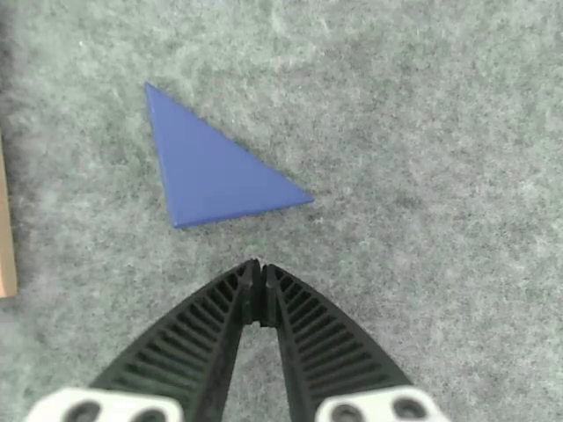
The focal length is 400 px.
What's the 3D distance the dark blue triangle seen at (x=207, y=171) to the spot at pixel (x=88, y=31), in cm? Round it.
6
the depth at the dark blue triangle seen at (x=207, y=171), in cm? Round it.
13
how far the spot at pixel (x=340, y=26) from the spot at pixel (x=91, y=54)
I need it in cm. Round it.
9
